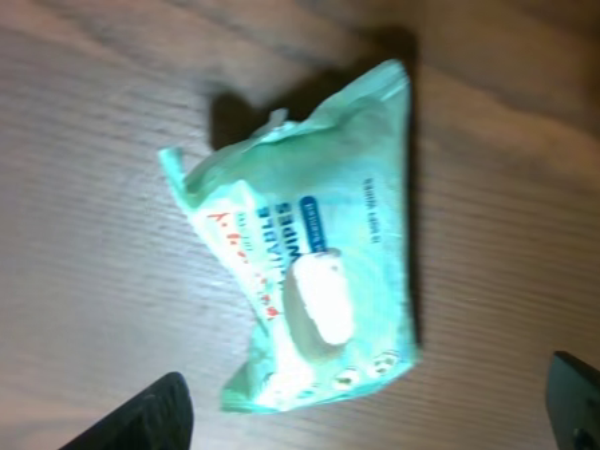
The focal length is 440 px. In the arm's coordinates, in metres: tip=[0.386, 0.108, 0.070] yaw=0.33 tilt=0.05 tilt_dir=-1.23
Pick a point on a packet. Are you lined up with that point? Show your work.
Packet: pixel (292, 201)
Spot straight below the gripper: (355, 280)
Error right in the picture ≈ -0.017 m
Error up in the picture ≈ 0.028 m
Picture right, in the arm's axes = (cos(yaw), sin(yaw)) = (cos(0.33), sin(0.33)) = (0.946, 0.324)
Picture up, in the arm's axes = (-sin(yaw), cos(yaw)) = (-0.324, 0.946)
Move = error right · picture right + error up · picture up = -0.017 · (0.946, 0.324) + 0.028 · (-0.324, 0.946) = (-0.025, 0.021) m
Target = tip + move = (0.386, 0.108) + (-0.025, 0.021) = (0.361, 0.129) m
Distance to move = √((-0.025)² + 0.021²) = 0.033 m
Lined up (within 0.02 m)? 0.033 ≥ 0.02, so no
